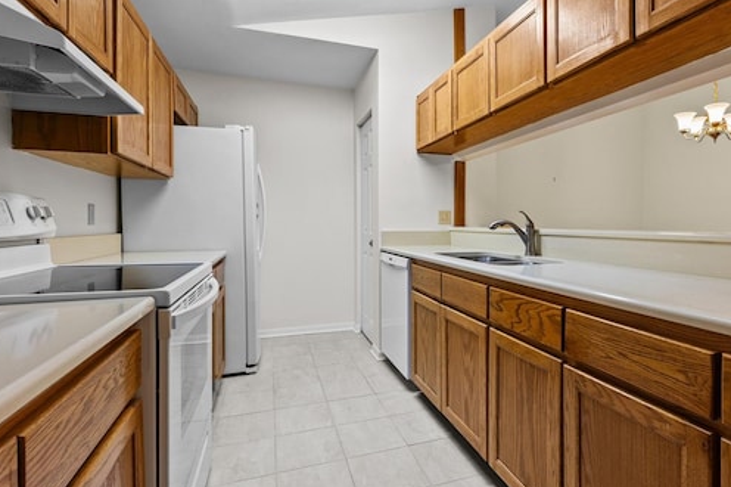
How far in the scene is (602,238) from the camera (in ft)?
5.53

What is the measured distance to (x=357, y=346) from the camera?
3.54 m

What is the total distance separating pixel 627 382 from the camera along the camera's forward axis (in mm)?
958

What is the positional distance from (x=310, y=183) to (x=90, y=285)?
8.85 ft

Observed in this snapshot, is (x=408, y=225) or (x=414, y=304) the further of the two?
(x=408, y=225)

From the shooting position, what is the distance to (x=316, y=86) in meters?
3.86

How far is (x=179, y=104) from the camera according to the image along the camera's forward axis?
9.78ft

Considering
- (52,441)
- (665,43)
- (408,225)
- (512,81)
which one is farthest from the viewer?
(408,225)

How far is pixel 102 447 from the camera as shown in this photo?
0.88 m

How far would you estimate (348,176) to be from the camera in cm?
396

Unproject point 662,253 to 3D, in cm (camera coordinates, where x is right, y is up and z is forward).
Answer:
(109, -3, 139)

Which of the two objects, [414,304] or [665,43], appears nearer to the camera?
[665,43]

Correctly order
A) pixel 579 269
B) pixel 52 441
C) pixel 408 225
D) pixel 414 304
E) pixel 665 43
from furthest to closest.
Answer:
pixel 408 225, pixel 414 304, pixel 579 269, pixel 665 43, pixel 52 441

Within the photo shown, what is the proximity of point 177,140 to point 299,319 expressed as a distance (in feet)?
6.32

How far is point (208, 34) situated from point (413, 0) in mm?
1492

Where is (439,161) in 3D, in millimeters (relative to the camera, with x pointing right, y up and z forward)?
(602, 659, 3152)

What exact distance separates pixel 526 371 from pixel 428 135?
6.35ft

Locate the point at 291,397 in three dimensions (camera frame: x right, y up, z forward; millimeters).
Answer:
(-437, -924, 2566)

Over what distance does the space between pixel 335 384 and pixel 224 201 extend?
1.43m

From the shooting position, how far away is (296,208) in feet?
12.8

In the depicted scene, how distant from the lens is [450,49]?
309 centimetres

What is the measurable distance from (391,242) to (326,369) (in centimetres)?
103
